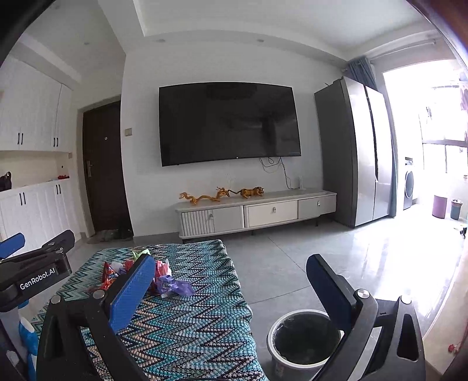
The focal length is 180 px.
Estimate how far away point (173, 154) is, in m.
1.709
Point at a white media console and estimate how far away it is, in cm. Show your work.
Position in the image: (234, 213)
Edges: (255, 196), (259, 228)
Span in pixels = √((259 - 255)² + (228 - 196)²) = 32 px
Real span ≈ 31.9 cm
Depth = focal length × real span / span in pixels = 180 × 31.9 / 32 = 179.4 cm
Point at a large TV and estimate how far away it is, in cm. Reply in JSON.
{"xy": [210, 121], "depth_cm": 171.7}
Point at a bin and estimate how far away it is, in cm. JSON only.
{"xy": [303, 339], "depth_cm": 50.2}
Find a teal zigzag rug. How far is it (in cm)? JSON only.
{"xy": [200, 335], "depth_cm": 26.7}
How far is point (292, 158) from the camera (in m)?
2.040
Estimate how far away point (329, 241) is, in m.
1.542
